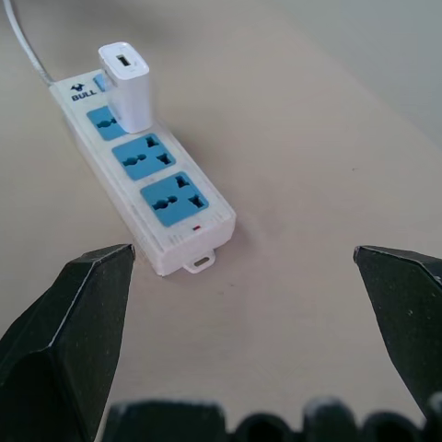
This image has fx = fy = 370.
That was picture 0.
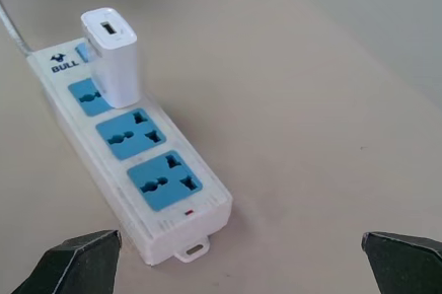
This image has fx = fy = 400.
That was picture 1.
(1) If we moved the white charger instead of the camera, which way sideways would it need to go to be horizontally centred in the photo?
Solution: right
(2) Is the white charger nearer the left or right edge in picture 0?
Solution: left
